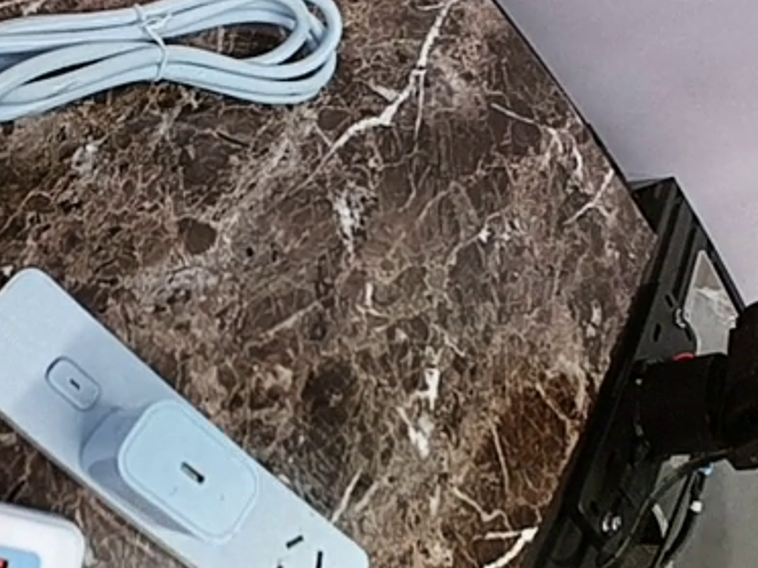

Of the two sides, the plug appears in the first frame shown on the left.
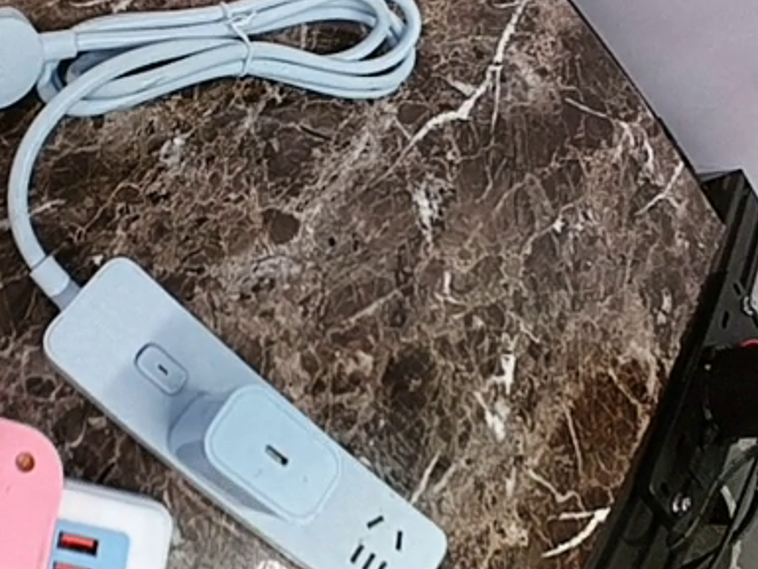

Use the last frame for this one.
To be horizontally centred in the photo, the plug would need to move right.
